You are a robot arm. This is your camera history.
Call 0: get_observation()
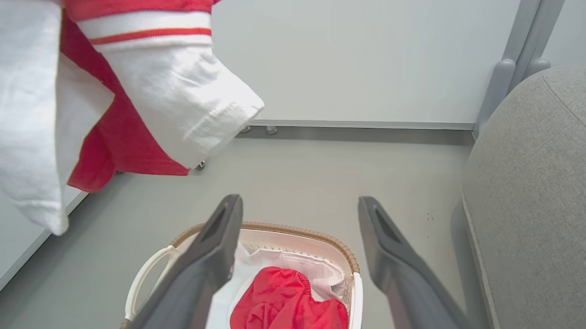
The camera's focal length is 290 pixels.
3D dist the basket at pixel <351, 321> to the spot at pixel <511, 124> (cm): 32.0
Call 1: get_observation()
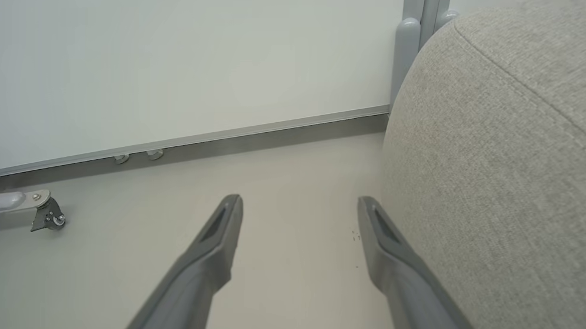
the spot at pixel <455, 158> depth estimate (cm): 18.5
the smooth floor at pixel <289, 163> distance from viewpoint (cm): 61.0
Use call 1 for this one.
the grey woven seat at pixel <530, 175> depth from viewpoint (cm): 13.8
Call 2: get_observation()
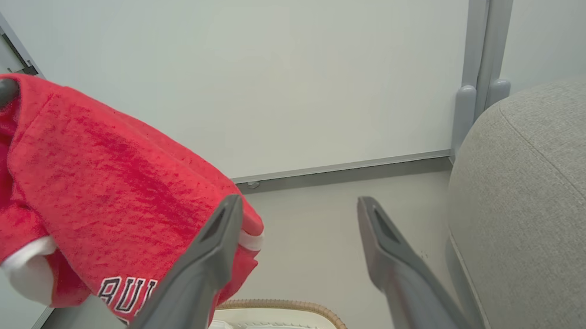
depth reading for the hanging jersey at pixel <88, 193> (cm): 16.0
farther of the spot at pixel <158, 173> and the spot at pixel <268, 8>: spot at pixel <268, 8>
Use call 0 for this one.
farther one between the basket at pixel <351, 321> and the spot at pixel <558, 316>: basket at pixel <351, 321>
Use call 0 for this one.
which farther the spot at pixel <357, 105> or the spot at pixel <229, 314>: spot at pixel <357, 105>
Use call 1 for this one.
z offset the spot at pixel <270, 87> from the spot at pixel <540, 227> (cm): 41.6
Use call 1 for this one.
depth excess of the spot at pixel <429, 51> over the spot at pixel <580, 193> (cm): 13.5
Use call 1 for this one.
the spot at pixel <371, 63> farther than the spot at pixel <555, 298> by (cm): 40.9
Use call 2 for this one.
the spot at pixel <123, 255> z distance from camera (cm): 16.0
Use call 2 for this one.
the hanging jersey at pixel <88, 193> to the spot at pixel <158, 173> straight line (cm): 3.9
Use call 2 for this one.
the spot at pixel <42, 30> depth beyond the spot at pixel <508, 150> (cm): 30.1
